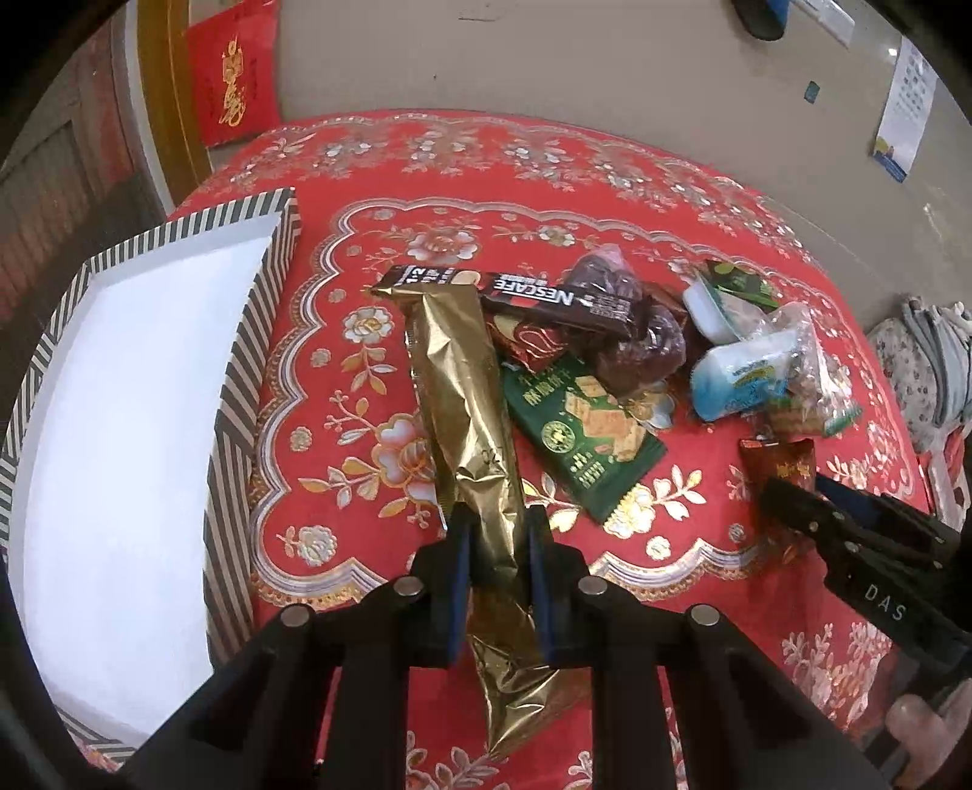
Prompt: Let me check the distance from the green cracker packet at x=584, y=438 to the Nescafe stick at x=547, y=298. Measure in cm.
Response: approx 6.6 centimetres

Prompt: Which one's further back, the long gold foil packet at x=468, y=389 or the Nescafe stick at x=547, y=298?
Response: The Nescafe stick.

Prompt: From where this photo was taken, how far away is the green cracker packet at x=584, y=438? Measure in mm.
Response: The green cracker packet at x=584, y=438 sits about 159 millimetres away.

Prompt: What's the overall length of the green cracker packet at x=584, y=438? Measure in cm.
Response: Around 7.7 centimetres long.

